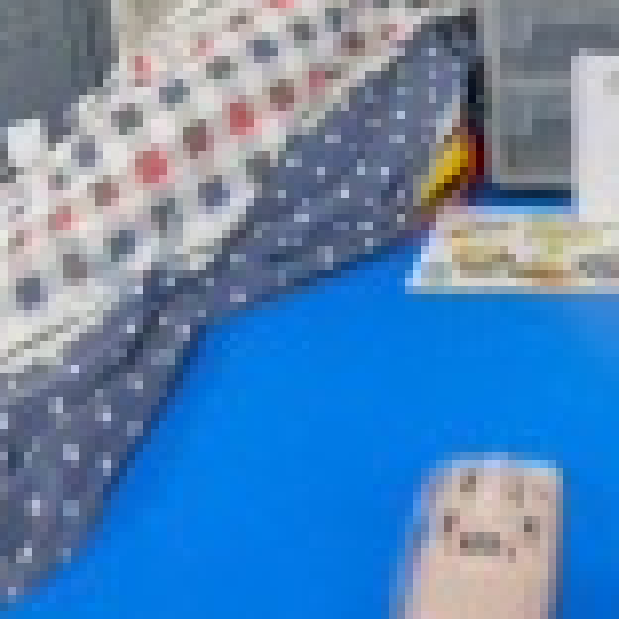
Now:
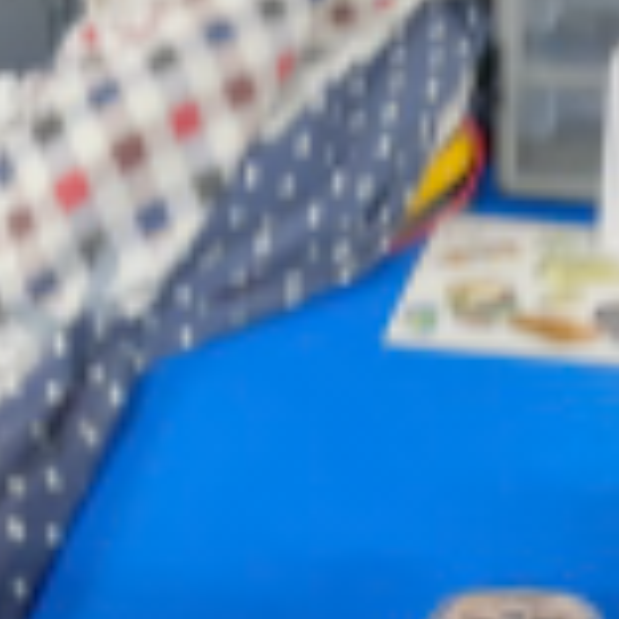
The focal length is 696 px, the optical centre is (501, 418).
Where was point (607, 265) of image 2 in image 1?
[584, 231]
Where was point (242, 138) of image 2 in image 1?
[284, 132]
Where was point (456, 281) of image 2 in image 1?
[460, 247]
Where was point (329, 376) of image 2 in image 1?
[362, 316]
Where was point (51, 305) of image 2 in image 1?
[127, 261]
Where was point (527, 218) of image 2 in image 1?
[515, 205]
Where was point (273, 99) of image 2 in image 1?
[307, 102]
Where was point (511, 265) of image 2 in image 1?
[505, 235]
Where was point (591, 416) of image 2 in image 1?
[578, 325]
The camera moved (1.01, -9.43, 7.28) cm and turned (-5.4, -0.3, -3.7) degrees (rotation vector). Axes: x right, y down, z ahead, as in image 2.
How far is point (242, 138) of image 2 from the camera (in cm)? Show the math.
In image 1: (284, 132)
Lens distortion: too large to triangulate
Depth: about 35.1 cm
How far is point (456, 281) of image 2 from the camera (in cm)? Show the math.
In image 1: (460, 247)
Lens distortion: small
Corrected for the turn = (460, 247) rotated by (5.4, 0.3, 3.7) degrees = (476, 173)
Parallax in y = 173 - 281 = -108 px
Pixels from centre = 173 - 418 = -245 px
Depth = (focal length * move down - pixels from centre * move ahead) / parallax = (696 * (-9.43) - (-245) * 7.28) / (-108) = (-6563.28 - (-1783.6)) / (-108) = -4779.68 / (-108) = 44.3 cm
